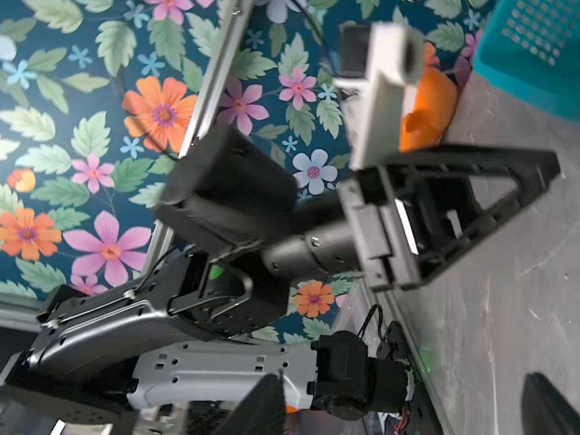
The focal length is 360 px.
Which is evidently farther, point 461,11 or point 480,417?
point 461,11

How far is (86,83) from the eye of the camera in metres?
0.656

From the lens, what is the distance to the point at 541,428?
0.252ft

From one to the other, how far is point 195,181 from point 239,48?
451mm

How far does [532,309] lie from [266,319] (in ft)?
0.902

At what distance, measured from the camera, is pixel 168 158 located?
0.710 m

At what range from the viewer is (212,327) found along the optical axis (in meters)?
0.311

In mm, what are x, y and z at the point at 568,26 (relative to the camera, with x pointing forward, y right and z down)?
(345, 324, -211)

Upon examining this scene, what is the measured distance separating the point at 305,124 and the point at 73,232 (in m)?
0.439

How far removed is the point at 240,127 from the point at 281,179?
0.458m

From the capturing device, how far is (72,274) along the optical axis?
2.631 ft

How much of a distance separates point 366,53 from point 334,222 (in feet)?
0.324

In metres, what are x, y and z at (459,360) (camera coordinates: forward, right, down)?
(0.435, 0.215, 0.171)

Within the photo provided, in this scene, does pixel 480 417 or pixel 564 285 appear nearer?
pixel 564 285

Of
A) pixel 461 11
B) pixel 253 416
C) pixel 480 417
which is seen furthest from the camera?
pixel 461 11

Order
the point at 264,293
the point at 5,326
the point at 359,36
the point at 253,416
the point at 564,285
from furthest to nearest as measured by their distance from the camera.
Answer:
the point at 5,326, the point at 564,285, the point at 264,293, the point at 359,36, the point at 253,416

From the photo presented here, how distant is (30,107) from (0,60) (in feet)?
0.211

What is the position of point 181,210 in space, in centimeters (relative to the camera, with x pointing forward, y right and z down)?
(24.1, -6.0, -0.5)

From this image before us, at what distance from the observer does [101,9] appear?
60.9 centimetres

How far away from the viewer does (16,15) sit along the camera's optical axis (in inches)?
24.19

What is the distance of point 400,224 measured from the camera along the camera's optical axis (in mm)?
186

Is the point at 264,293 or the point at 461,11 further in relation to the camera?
the point at 461,11

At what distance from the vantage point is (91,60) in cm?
64.1
